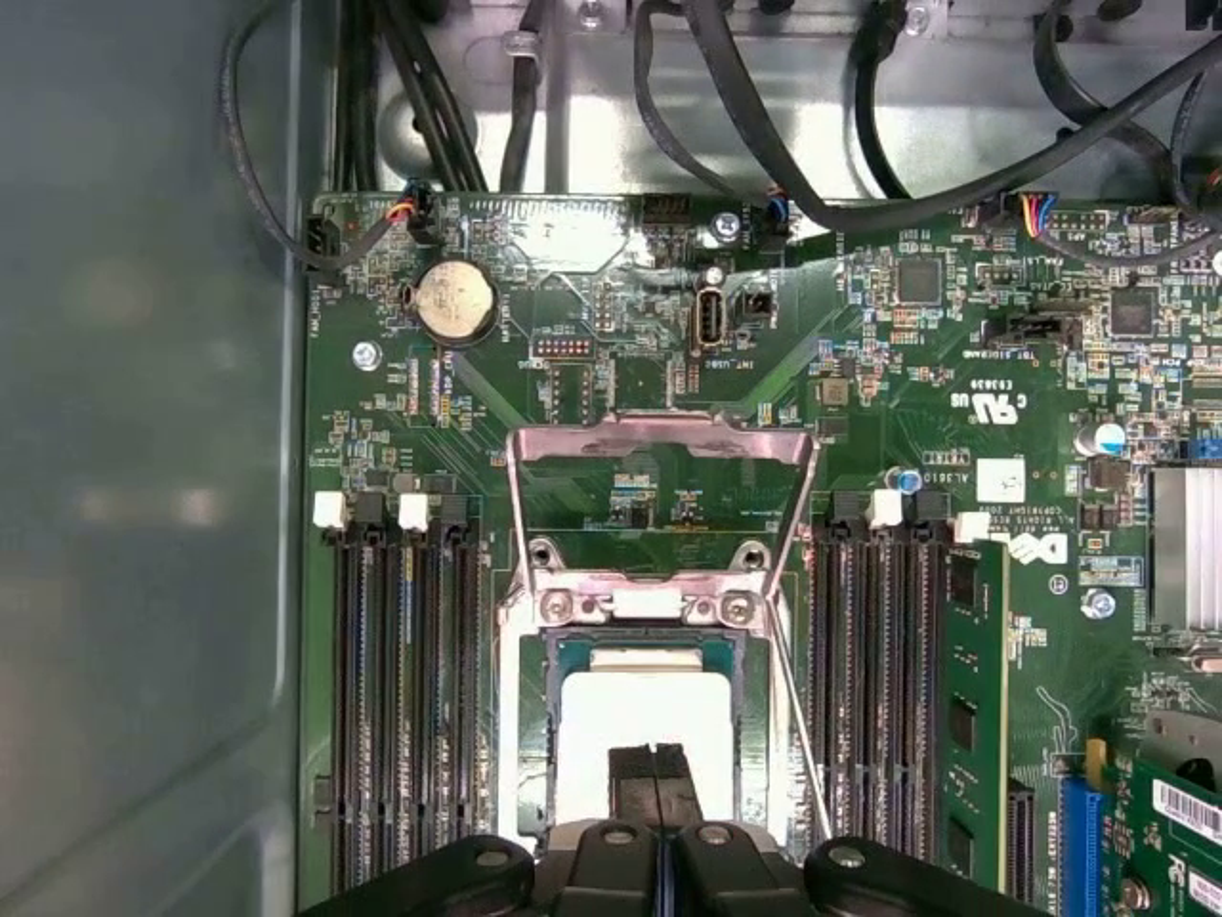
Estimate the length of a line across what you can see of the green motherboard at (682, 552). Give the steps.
True size ≈ 22.7 cm
Edge pixels: (304, 547), (1192, 560)
Apparent size = √((1192 - 304)² + (560 - 547)²) = 888 px
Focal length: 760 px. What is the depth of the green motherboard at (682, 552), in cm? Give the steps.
Depth = focal length × true size / apparent size = 760 × 22.7 / 888 = 19.4 cm
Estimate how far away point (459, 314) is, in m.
0.194
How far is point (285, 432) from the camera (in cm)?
19.2
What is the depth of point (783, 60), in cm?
21.5
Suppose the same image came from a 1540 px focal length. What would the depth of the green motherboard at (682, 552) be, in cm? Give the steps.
Depth = focal length × true size / apparent size = 1540 × 22.7 / 888 = 39.4 cm
